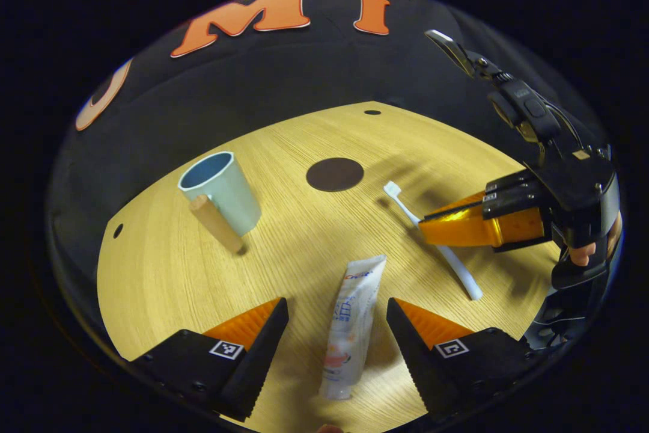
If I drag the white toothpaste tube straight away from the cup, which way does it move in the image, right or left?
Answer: right
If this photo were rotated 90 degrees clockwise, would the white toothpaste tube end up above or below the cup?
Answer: below
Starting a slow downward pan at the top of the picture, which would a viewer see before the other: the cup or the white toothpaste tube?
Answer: the cup
